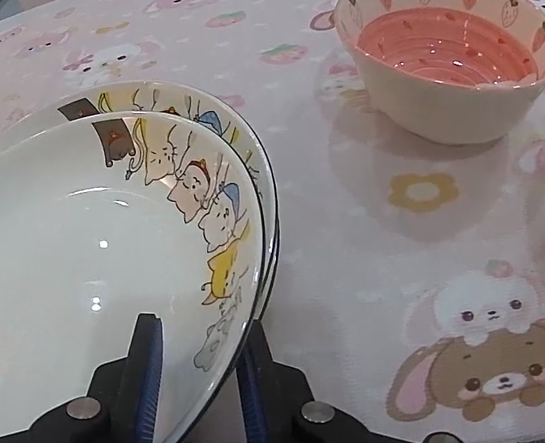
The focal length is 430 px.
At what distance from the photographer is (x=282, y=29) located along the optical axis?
30.8 cm

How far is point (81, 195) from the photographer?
0.637ft

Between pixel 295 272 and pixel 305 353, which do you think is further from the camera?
pixel 295 272

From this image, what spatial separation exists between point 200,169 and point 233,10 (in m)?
0.240

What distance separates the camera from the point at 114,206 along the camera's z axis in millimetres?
187

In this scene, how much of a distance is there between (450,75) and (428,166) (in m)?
0.072

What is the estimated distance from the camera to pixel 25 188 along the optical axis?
0.644 ft

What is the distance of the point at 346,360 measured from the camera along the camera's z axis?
16.3cm

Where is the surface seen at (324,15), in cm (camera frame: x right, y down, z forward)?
(4.7, -16.3, 31.2)

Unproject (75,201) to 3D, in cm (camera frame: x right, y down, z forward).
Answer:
(-9.6, -1.0, 19.3)

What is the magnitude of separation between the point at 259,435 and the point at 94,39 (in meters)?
0.398

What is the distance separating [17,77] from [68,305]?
1.012 ft

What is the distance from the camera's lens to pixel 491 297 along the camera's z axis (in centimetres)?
16.7

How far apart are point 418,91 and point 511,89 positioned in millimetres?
41

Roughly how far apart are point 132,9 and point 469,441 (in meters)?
0.451

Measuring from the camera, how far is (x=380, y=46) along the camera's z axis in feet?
0.777

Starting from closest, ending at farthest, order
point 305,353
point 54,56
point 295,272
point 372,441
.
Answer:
point 372,441, point 305,353, point 295,272, point 54,56

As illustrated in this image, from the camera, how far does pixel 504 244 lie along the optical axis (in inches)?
7.08

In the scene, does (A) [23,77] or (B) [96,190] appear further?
(A) [23,77]

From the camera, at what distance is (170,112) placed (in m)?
0.188

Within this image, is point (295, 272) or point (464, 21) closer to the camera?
point (295, 272)

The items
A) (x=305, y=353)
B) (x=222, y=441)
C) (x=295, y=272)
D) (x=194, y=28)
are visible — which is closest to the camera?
(x=222, y=441)

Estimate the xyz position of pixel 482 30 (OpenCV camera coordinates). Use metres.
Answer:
(0.136, -0.115, 0.223)
